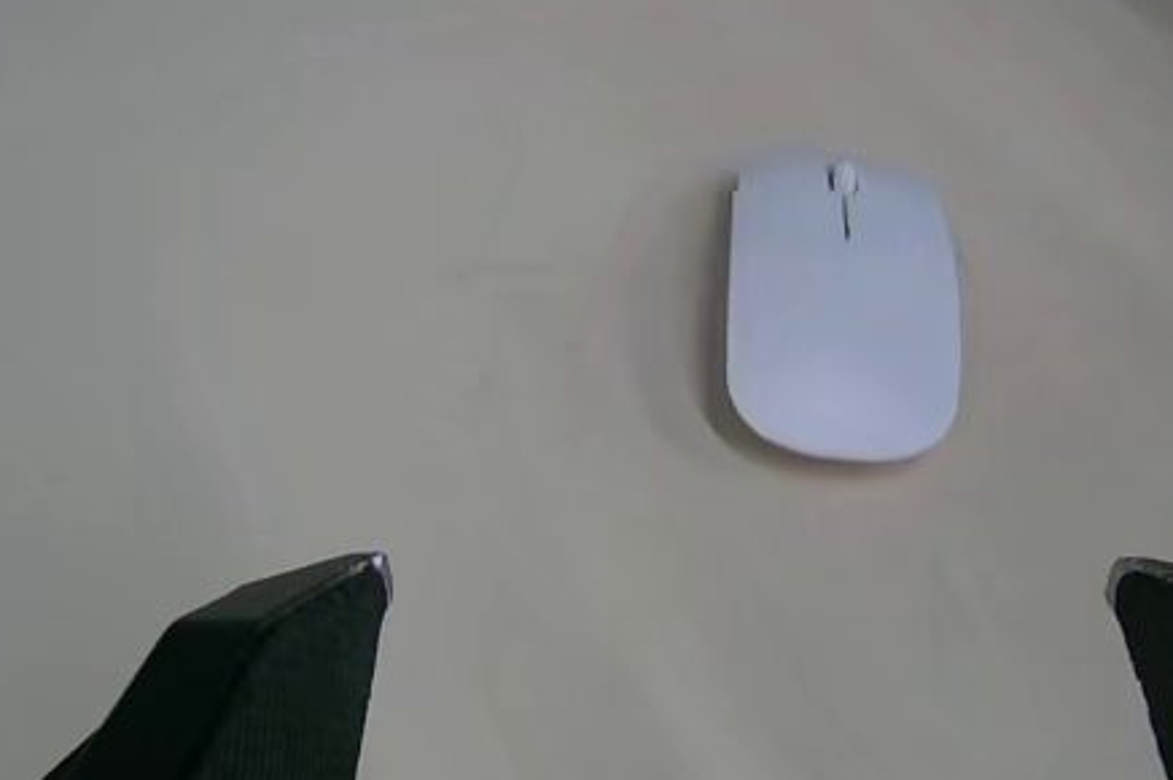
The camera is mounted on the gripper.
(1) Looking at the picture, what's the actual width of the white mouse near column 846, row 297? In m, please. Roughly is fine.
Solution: 0.06m
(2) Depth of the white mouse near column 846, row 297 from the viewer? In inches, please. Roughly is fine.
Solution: 10in
